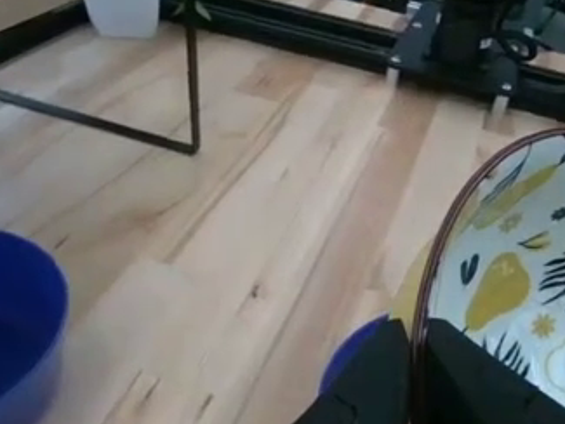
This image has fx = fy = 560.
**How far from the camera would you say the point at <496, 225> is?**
14.9 centimetres

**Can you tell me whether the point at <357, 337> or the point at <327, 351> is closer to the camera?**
the point at <357, 337>

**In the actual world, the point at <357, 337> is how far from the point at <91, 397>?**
12.8 centimetres

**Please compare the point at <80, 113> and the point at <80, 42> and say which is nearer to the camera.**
the point at <80, 113>

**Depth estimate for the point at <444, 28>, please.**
53.0 centimetres

